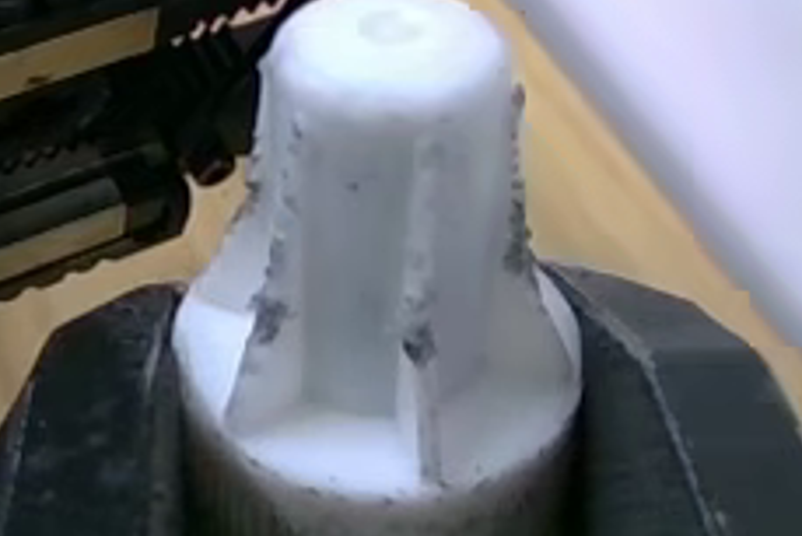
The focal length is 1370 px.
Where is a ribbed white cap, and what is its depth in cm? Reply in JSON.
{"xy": [372, 334], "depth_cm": 7.8}
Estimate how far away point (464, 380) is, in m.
0.081
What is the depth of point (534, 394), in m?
0.082
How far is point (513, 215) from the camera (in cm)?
8.0
